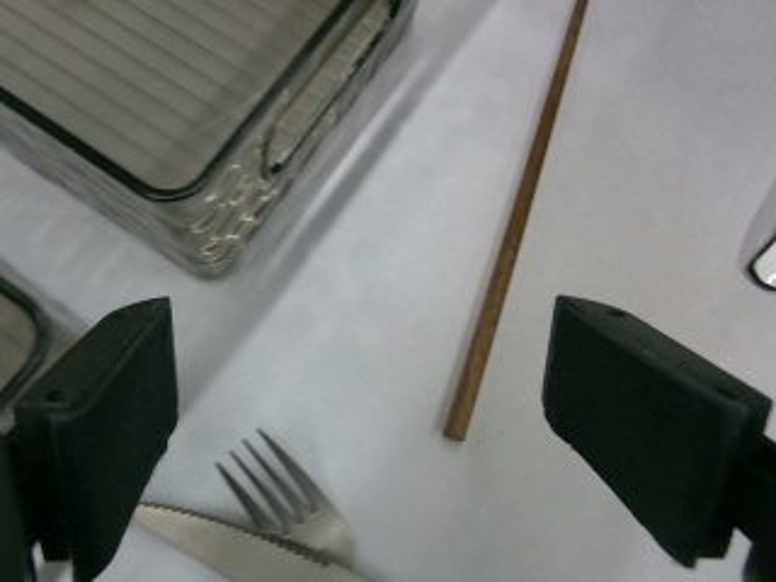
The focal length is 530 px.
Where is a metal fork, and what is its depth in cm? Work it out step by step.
Location: (311, 525)
Edges: (262, 531), (316, 486)
Size in the image = sqrt((316 - 262)**2 + (531 - 486)**2) = 70 px
True size ~ 2.3 cm
Distance from the camera = focal length * true size / size in the image = 530 * 2.3 / 70 = 17.4 cm
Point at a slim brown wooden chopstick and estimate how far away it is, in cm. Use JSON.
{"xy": [457, 425], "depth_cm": 18.9}
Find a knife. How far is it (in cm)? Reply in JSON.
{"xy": [250, 556], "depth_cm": 16.9}
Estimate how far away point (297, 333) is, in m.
0.196
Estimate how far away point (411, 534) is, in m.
0.182
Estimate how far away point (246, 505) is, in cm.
17.9
